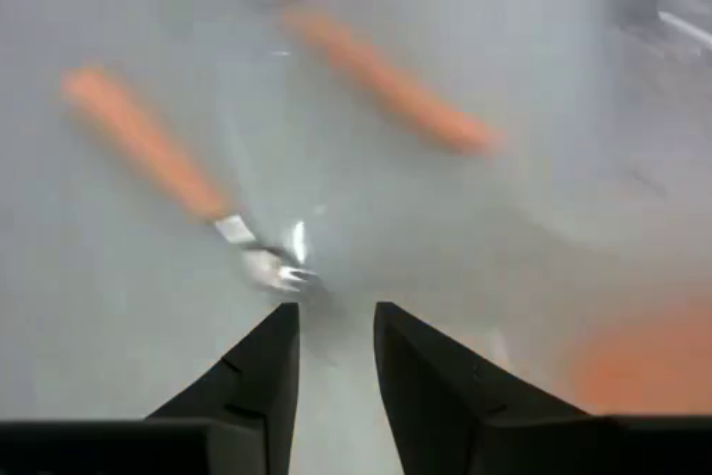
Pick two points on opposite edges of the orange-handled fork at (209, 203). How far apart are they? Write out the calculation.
True size ≈ 17.9 cm
Edge pixels: (74, 71), (298, 290)
Size in pixels = sqrt((298 - 74)^2 + (290 - 71)^2) = 313 px
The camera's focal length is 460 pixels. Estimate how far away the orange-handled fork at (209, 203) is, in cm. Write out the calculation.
Depth = focal length * true size / size in pixels = 460 * 17.9 / 313 = 26.3 cm
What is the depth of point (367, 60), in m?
0.229
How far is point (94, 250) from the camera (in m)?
0.277
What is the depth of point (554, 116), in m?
0.210
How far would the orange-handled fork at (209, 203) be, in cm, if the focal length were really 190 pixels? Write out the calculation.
Depth = focal length * true size / size in pixels = 190 * 17.9 / 313 = 10.9 cm
